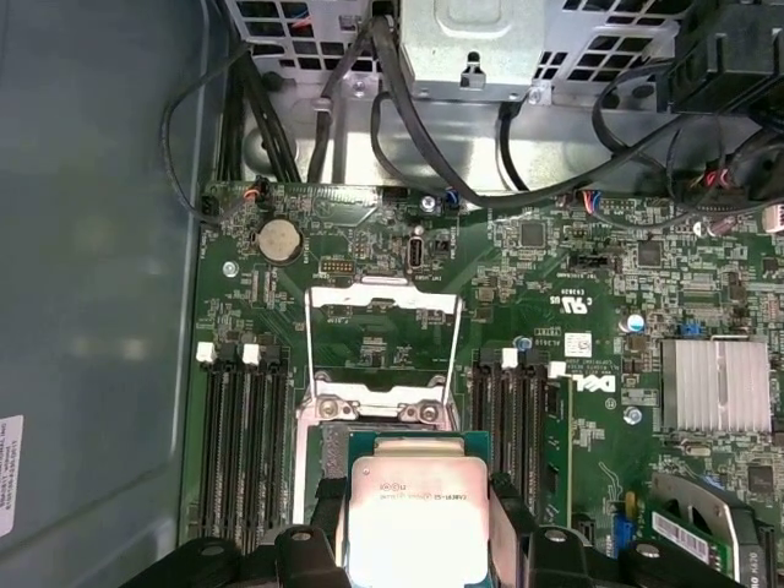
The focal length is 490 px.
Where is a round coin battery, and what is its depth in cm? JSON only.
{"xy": [278, 240], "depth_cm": 23.1}
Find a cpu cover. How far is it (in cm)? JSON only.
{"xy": [386, 298], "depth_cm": 23.4}
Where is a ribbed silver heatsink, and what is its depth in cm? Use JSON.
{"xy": [718, 386], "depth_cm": 22.1}
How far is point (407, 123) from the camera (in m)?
0.179
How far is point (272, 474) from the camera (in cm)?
22.3
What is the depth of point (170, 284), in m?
0.213
